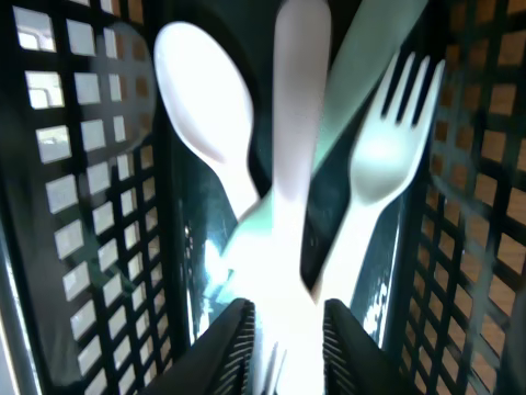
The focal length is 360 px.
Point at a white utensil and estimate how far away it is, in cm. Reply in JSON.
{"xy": [203, 87], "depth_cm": 13.4}
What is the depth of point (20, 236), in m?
0.08
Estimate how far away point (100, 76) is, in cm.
10.1
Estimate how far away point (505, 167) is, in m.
0.09
